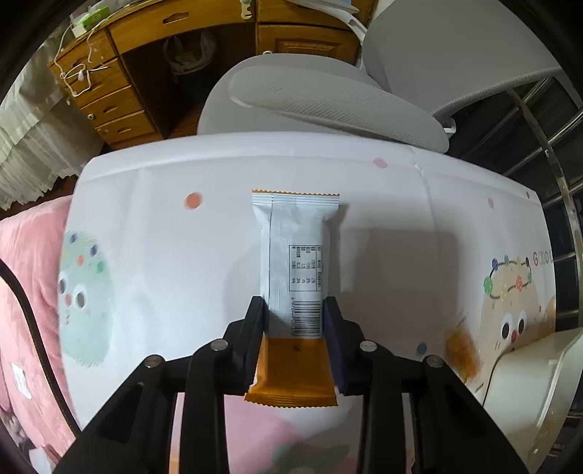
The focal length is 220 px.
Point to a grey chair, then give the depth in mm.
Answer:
(327, 98), 159 mm

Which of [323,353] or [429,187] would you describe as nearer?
[323,353]

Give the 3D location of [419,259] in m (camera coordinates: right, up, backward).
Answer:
(0.097, -0.009, -0.149)

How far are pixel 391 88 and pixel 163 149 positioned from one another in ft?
1.544

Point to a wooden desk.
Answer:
(145,47)

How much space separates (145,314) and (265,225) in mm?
105

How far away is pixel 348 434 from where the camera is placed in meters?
0.115

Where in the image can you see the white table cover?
[145, 233]

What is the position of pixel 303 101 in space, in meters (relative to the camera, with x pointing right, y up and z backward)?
(0.011, 0.120, -0.156)

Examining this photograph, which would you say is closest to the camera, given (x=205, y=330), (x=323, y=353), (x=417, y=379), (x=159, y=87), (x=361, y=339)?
(x=417, y=379)

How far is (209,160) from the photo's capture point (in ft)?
0.514

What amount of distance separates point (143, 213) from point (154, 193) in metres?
0.017

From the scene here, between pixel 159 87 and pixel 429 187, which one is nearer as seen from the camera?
pixel 429 187

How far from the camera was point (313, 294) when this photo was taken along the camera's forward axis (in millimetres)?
115

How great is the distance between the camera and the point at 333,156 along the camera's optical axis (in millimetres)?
163

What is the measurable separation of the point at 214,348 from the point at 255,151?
0.141m

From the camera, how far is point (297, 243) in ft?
0.397

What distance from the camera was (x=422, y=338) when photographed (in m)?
0.135

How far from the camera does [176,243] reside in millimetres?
140

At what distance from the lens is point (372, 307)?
0.139m
